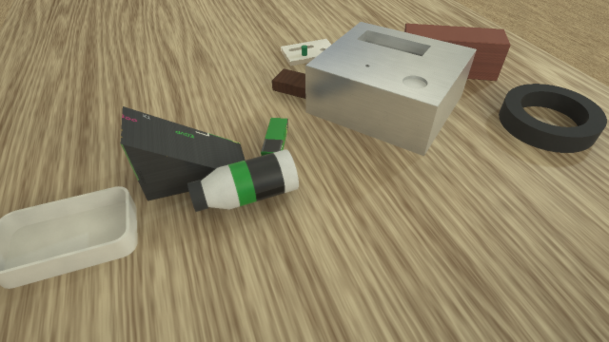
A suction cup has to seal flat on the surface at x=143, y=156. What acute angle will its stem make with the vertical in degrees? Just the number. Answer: 90
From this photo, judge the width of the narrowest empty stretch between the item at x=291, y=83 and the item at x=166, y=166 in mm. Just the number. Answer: 120
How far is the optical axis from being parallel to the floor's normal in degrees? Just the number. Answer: 45
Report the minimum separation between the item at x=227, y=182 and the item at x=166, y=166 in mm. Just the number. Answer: 7
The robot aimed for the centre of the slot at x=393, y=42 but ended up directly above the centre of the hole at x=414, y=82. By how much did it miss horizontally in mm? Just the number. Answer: 99
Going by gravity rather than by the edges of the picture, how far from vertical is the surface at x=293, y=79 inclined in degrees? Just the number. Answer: 90
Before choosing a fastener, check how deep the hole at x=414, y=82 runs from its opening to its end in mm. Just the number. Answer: 4
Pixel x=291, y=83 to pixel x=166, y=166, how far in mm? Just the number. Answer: 229
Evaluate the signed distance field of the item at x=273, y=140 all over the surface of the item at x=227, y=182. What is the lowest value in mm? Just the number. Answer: 17
